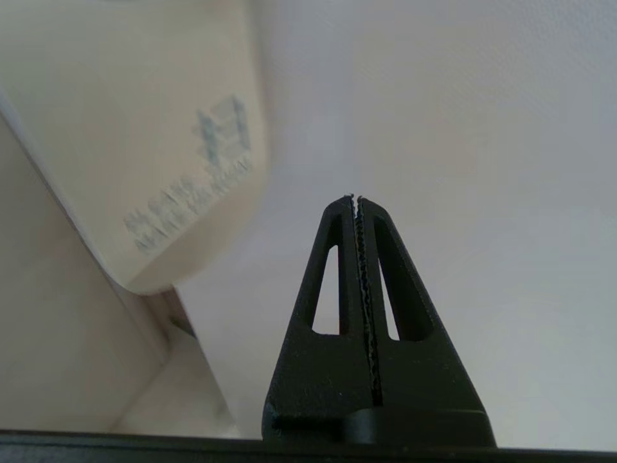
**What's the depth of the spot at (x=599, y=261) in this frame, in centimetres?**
21.1 centimetres

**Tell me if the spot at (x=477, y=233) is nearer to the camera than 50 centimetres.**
Yep

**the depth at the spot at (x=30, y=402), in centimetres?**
68.7 centimetres

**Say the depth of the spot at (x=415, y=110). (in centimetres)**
19.8 centimetres

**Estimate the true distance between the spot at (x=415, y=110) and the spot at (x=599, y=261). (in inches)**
4.9 inches

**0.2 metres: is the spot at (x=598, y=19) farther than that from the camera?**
Nope

